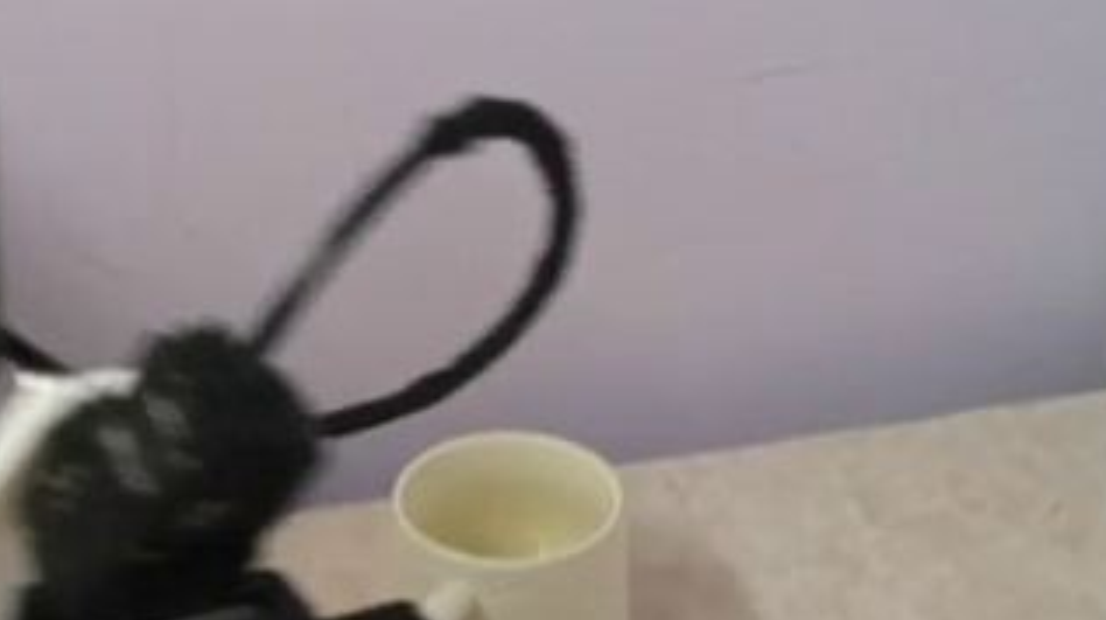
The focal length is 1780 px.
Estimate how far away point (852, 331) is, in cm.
91.4
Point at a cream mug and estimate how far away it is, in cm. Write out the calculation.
Location: (505, 516)
Edges: (406, 587), (623, 579)
Span in pixels = √((623 - 406)² + (587 - 579)²) = 217 px
Actual span ≈ 8.4 cm
Depth = focal length · actual span / span in pixels = 1780 · 8.4 / 217 = 68.9 cm
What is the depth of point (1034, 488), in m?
0.827
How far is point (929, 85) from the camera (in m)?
0.851
